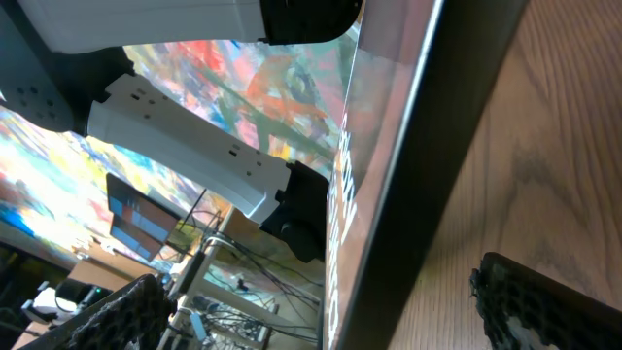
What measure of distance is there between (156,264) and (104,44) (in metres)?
2.733

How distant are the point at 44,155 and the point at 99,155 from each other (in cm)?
49.9

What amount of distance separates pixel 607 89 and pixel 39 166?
8.512 ft

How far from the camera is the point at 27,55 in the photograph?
229 mm

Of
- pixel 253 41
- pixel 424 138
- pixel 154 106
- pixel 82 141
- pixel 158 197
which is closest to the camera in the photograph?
pixel 424 138

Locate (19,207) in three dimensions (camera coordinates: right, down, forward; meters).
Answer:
(-2.550, 0.302, 2.762)

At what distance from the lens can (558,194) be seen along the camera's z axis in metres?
0.263

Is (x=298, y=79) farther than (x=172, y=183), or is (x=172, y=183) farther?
(x=172, y=183)

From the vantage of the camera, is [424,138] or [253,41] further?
[253,41]

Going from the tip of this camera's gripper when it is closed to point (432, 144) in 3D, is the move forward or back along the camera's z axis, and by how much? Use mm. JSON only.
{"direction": "back", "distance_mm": 19}

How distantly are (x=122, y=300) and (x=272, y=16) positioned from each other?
17.5cm

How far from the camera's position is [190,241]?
1.982 m

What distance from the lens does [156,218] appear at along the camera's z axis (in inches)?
61.52

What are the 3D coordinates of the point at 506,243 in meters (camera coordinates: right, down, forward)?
(0.178, 0.063, 0.280)

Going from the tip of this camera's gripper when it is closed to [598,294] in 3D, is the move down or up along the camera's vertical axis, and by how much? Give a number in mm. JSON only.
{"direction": "down", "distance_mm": 45}

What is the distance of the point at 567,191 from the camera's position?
26.0cm

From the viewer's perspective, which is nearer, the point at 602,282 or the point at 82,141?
the point at 602,282

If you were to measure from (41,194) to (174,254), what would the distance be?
1168 millimetres

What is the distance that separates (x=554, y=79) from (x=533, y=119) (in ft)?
0.169

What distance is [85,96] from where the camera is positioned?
0.878 ft

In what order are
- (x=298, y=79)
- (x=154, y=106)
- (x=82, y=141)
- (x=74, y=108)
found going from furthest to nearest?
(x=82, y=141) → (x=298, y=79) → (x=154, y=106) → (x=74, y=108)

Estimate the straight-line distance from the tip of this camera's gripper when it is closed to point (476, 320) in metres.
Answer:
0.240

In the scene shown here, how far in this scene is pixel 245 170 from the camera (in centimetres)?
32.1

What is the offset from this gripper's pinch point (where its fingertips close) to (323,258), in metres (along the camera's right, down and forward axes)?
(0.017, 0.063, 0.269)

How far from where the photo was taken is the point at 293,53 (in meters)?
0.876

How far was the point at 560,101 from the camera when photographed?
31.3 centimetres

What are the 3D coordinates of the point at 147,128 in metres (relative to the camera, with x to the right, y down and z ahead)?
(-0.148, -0.041, 0.288)
